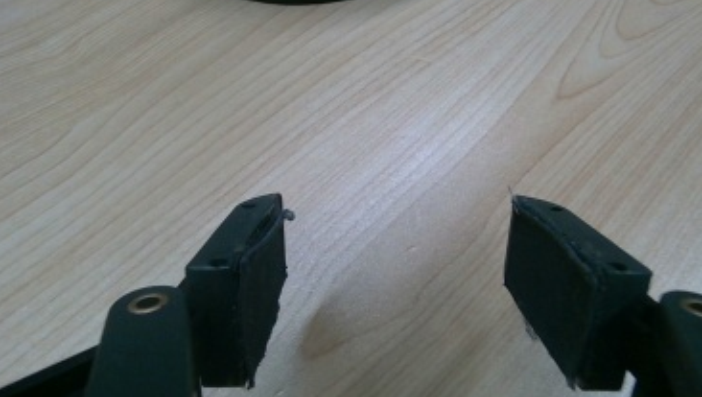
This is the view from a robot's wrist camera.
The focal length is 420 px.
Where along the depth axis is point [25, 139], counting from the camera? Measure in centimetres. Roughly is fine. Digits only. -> 16
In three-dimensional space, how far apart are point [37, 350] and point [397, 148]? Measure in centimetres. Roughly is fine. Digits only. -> 13
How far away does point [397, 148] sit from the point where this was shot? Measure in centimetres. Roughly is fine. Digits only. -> 15
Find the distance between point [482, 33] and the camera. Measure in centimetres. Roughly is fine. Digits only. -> 18
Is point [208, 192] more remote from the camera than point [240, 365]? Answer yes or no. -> Yes.
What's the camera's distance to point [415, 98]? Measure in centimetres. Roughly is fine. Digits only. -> 16
